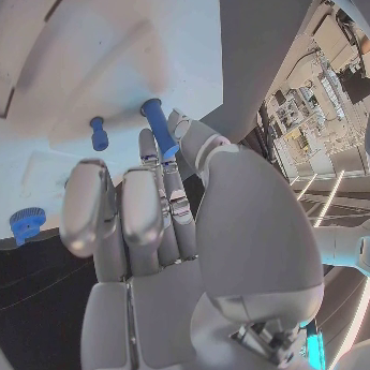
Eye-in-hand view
Depth comparison of the board seen at x=126, y=36 and the blue peg seen at x=157, y=126: the farther is the blue peg.
Along the optical axis, pixel x=243, y=65 is offset behind pixel x=254, y=38 by 3.8 centimeters.
The z-distance from the camera to pixel x=117, y=155 is 16.9 centimeters.
Measured from the camera, pixel x=181, y=50 is 9.6 centimeters away.
Ranking pixel x=112, y=67 and pixel x=122, y=149 by depth, the farther comes out as pixel x=122, y=149.
Measured from the camera, pixel x=177, y=96 is 14.4 centimeters away.
Taking depth into account, the blue peg seen at x=157, y=126 and pixel x=122, y=149 are 6.9 centimeters apart.
Taking depth into account, the board seen at x=126, y=36 and pixel x=243, y=65 are 15.0 centimeters apart.
